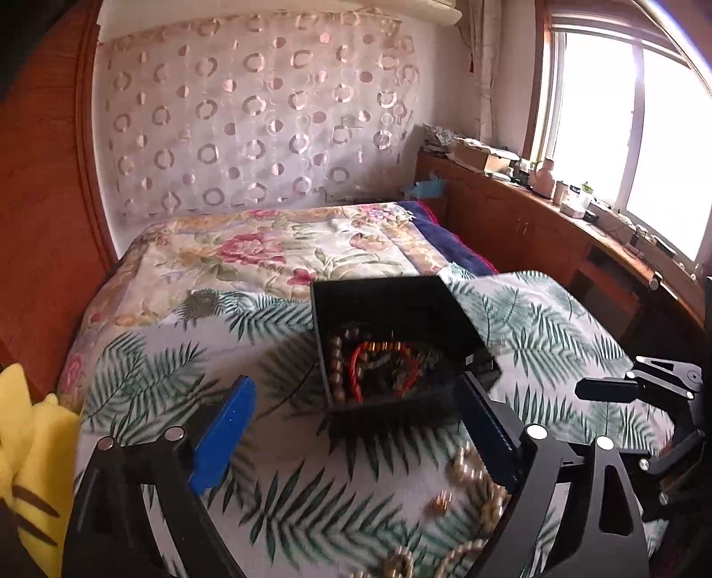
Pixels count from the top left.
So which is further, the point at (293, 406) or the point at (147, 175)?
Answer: point at (147, 175)
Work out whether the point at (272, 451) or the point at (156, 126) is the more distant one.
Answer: point at (156, 126)
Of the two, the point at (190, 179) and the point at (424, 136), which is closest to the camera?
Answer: point at (190, 179)
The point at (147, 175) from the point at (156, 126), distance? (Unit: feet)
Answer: 1.2
